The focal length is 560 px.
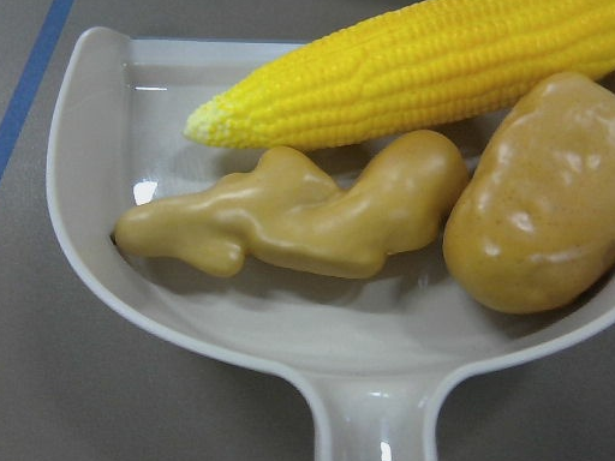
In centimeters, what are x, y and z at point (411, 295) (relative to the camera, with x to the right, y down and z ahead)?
(3.9, 2.5, 21.1)

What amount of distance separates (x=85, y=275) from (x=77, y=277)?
0.046 m

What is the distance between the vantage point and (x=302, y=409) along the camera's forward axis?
8.15 inches

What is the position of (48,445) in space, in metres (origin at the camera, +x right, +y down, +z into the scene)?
(-0.093, 0.078, 0.206)

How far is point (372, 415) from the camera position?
147 millimetres

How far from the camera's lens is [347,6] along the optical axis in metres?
0.273

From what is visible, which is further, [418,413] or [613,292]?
[613,292]

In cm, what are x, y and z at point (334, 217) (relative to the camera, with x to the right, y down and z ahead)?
(0.9, -0.4, 19.5)

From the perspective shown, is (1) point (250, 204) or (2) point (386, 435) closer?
(2) point (386, 435)

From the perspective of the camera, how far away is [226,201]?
19.8 centimetres

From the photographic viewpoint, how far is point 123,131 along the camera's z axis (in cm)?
24.1

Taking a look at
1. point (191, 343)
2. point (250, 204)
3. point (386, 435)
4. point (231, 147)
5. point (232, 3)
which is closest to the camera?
point (386, 435)

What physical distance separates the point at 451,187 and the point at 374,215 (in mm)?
30

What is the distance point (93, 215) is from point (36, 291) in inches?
1.75

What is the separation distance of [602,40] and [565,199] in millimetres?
75

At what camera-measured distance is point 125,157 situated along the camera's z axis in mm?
237

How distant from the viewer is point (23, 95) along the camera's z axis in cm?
26.0

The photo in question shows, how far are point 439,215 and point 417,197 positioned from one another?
0.038 ft

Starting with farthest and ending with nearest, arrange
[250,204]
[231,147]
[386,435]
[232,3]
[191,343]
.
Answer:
[232,3] > [231,147] > [250,204] > [191,343] > [386,435]

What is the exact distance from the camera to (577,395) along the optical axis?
0.205 m

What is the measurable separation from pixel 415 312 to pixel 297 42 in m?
0.138

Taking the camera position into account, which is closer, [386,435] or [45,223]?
[386,435]

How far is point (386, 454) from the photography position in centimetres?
14.3
